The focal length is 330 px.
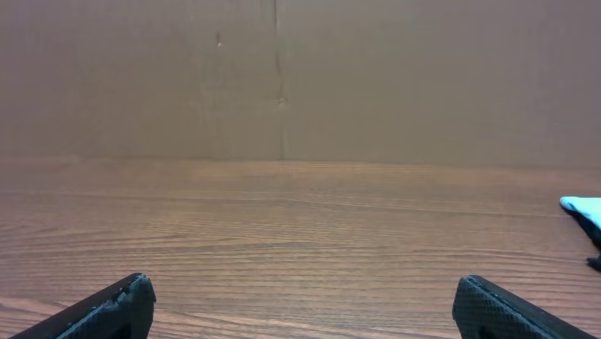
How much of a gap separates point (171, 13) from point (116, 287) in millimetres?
578

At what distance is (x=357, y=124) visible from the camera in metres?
0.598

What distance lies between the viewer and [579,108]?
53.9cm

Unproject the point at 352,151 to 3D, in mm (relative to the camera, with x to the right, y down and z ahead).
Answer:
(101, -34, 623)

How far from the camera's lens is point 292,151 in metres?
0.638

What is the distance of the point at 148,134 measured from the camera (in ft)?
2.159

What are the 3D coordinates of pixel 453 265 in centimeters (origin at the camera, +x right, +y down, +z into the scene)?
(17.5, 10.9, 36.4)

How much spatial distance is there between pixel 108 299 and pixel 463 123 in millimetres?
612

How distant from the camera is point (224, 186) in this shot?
0.558 metres

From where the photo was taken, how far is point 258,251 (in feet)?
1.306

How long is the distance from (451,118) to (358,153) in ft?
0.575

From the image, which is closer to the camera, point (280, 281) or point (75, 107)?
point (280, 281)

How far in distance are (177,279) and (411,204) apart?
338 mm

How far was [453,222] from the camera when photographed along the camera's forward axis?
0.440 m

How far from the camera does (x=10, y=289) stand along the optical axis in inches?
13.75

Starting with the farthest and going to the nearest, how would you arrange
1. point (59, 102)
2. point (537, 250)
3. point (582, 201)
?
point (59, 102) > point (582, 201) > point (537, 250)

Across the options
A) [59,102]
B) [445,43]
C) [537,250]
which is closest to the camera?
[537,250]

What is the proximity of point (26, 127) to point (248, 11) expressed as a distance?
54.5cm

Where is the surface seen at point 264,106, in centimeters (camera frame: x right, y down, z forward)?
(-6.7, -11.6, 60.3)

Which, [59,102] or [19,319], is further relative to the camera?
[59,102]

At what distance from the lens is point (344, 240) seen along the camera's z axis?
41.2cm

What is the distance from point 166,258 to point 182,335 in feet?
0.392

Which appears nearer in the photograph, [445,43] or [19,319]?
[19,319]
